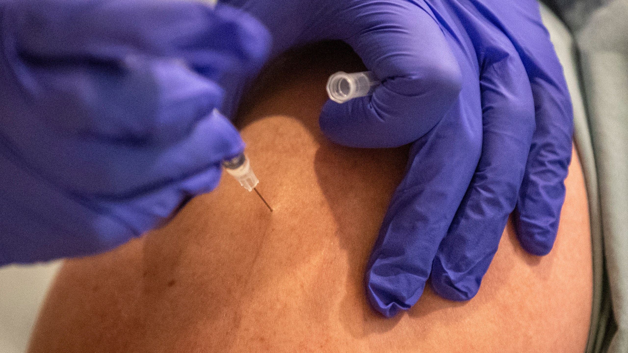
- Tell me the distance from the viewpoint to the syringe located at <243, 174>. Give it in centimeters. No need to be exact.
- That's 15 cm.
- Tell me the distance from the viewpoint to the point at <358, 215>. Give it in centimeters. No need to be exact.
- That's 17 cm.
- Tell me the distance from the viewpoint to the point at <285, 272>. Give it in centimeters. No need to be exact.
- That's 16 cm.
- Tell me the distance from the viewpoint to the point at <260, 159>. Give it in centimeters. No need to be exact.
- That's 18 cm.
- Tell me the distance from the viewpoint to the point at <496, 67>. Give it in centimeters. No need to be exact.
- That's 20 cm.
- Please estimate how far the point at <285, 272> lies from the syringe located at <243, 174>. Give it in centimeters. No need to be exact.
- I get 5 cm.
